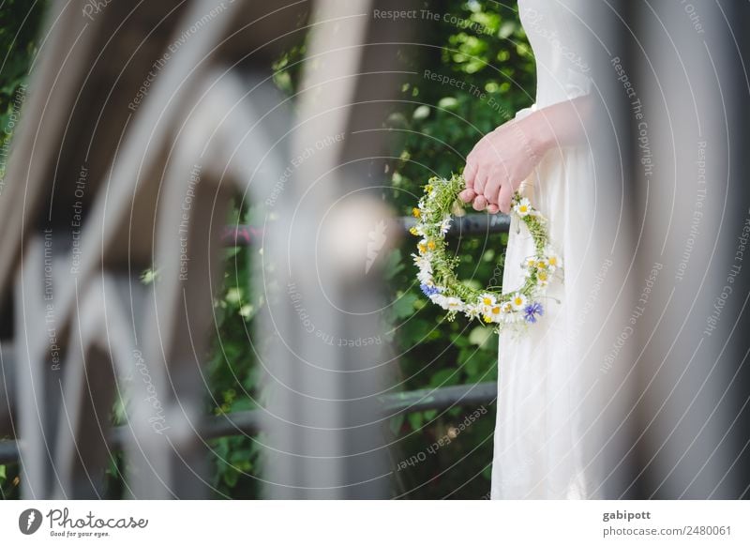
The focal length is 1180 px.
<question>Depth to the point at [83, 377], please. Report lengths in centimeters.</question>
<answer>That's 157.5 centimeters.</answer>
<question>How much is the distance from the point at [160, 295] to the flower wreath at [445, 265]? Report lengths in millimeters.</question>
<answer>Just about 397 millimeters.</answer>
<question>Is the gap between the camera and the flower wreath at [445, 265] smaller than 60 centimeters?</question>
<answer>No</answer>
